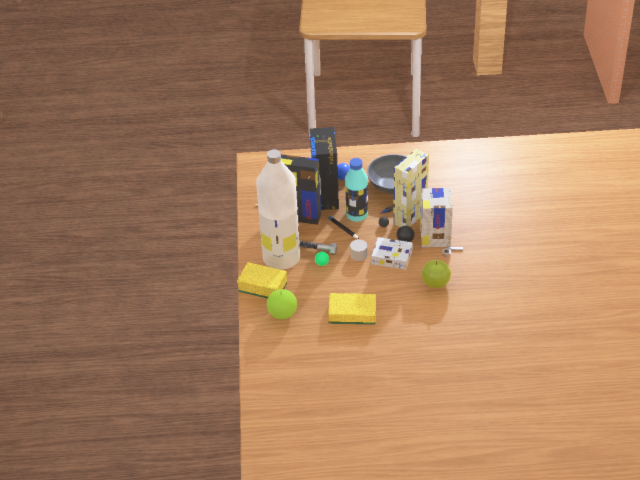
- point-to-point distance the cap near (358, 250)–the surface at (396, 241) (m): 0.09
- spatial distance the surface at (225, 211) to the box near (392, 253) (m): 1.60
- distance camera to the box near (392, 253) (m): 3.00
- sensor-to-cap near (358, 250) distance (m): 3.00
- distance from camera to the sponge near (352, 308) (m): 2.87
- distance from camera to the surface at (314, 246) (m): 3.04
